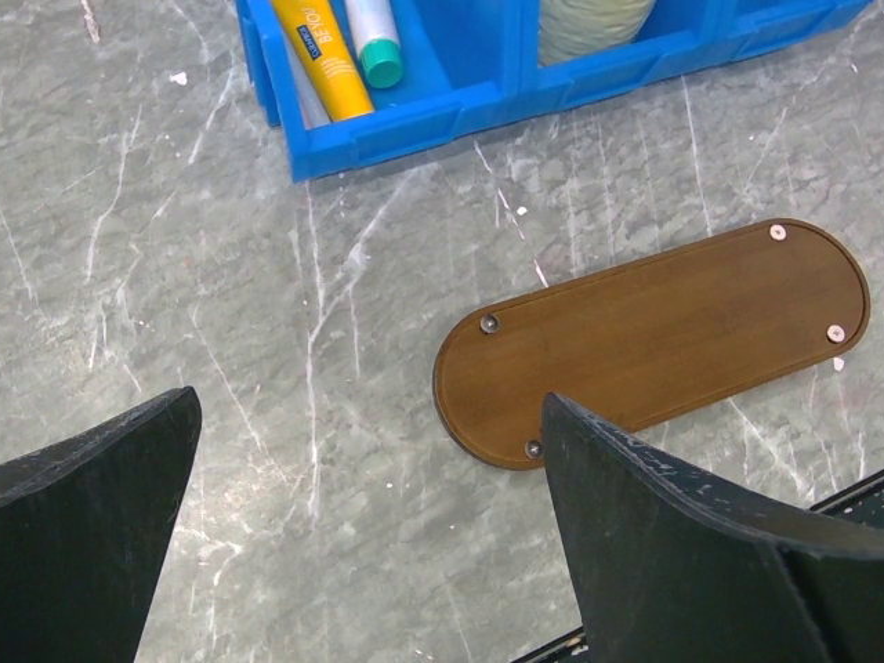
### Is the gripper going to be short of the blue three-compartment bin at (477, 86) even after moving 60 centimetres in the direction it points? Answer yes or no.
no

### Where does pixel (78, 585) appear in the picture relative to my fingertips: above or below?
below

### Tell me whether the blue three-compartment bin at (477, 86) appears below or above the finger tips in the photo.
above

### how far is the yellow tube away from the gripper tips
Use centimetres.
31.6

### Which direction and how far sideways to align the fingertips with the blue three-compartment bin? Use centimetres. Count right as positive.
5.7

